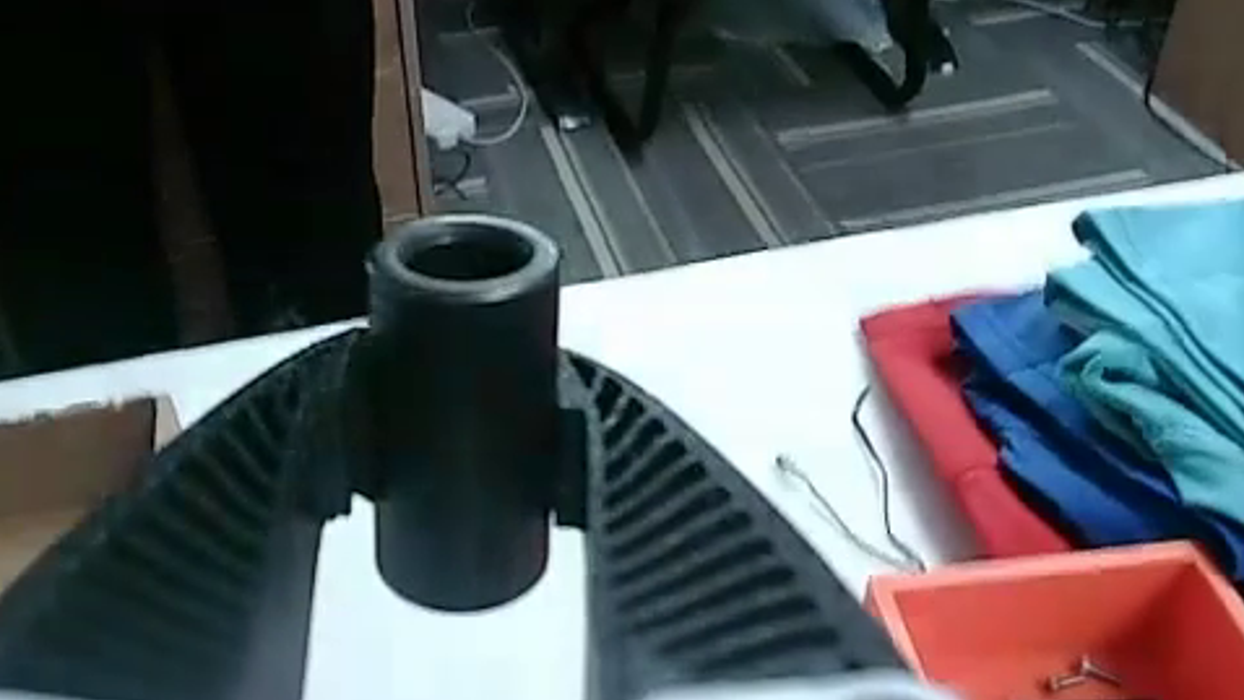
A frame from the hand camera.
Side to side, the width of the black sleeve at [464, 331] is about 0.9 inches.
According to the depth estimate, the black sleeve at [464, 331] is 5.0 inches from the camera.
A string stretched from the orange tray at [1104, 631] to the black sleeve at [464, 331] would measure 12.6 inches.
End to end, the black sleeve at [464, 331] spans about 1.9 inches.
